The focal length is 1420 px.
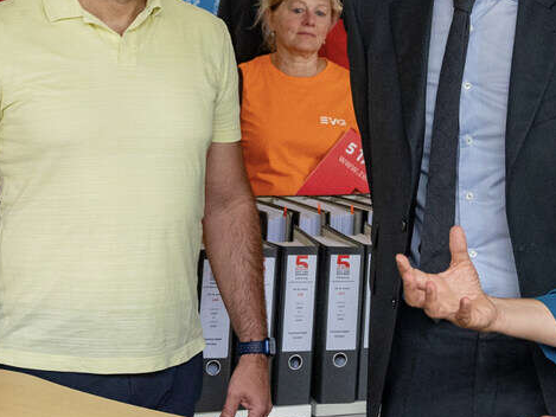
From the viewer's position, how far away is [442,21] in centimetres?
237

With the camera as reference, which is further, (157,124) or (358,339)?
(358,339)

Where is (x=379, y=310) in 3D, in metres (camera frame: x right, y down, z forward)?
(0.17, 0.17, 2.37)

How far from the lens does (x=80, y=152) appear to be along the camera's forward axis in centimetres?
242

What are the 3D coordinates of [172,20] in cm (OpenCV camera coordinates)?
(-19, -34, 259)

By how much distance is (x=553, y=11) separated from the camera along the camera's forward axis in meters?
2.29

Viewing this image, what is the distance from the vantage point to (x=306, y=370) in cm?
316

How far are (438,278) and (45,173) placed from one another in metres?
0.81

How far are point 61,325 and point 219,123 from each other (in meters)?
0.50

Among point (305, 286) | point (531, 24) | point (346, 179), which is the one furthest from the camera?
point (346, 179)

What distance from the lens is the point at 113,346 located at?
2447 mm

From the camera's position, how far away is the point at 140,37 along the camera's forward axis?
2.52 metres

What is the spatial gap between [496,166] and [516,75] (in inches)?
5.9

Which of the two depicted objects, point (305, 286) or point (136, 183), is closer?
point (136, 183)

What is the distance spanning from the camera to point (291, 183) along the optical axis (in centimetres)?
417

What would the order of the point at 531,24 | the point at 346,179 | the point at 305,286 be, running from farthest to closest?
the point at 346,179 > the point at 305,286 > the point at 531,24

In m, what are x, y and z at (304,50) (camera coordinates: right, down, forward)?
(0.08, -0.48, 4.34)

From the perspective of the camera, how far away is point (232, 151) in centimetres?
270

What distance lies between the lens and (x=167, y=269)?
8.19ft

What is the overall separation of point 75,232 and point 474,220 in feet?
2.21

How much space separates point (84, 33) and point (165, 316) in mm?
513

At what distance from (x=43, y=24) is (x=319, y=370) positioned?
1.09 metres

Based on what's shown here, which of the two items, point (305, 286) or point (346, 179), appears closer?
point (305, 286)
